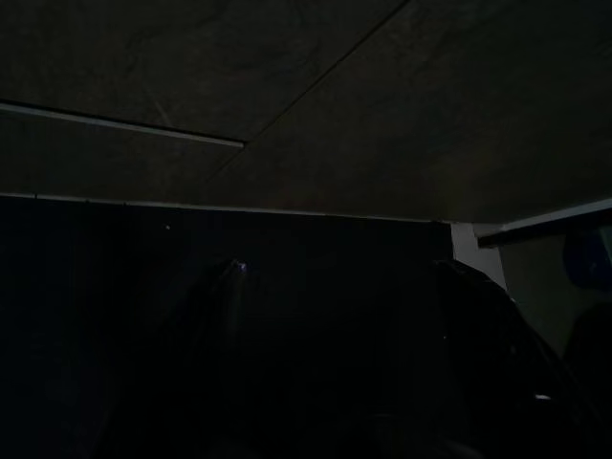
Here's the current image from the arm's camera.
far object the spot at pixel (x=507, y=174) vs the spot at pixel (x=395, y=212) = spot at pixel (x=395, y=212)
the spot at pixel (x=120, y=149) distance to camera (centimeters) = 44
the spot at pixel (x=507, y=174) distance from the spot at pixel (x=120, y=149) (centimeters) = 53
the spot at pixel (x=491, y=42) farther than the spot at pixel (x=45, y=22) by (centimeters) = 4
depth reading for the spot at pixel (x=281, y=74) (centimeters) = 34
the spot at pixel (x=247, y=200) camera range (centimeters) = 64
